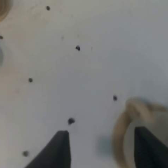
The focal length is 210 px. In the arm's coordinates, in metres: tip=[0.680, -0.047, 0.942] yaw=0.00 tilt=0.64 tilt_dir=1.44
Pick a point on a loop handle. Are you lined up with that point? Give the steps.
Loop handle: pixel (136, 104)
Going straight down, the gripper lands at: (76, 136)
Offset right in the image ≈ 0.084 m
Offset up in the image ≈ 0.043 m
Image right, in the arm's axes = (cos(yaw), sin(yaw)) = (cos(0.00), sin(0.00)) = (1.000, 0.000)
Image up, in the arm's axes = (-sin(yaw), cos(yaw)) = (0.000, 1.000)
Move = offset right × image right + offset up × image up = 0.084 × (1.000, 0.000) + 0.043 × (0.000, 1.000) = (0.084, 0.043) m
New position = tip + move = (0.680, -0.047) + (0.084, 0.043) = (0.764, -0.004) m
Length of the move = √(0.084² + 0.043²) = 0.094 m
Lined up (within 0.02 m)? 0.094 ≥ 0.02, so no
